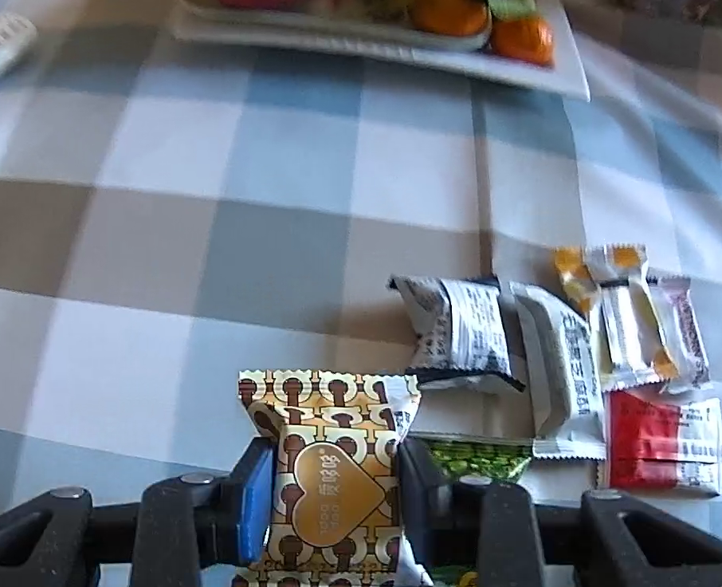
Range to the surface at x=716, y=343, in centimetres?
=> Approximately 28.2 cm
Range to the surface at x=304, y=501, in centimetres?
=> Approximately 12.2 cm
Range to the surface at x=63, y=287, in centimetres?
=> Approximately 24.3 cm
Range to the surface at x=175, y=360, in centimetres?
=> Approximately 23.7 cm
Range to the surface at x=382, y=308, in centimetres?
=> Approximately 26.2 cm
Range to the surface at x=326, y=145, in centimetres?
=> Approximately 29.9 cm
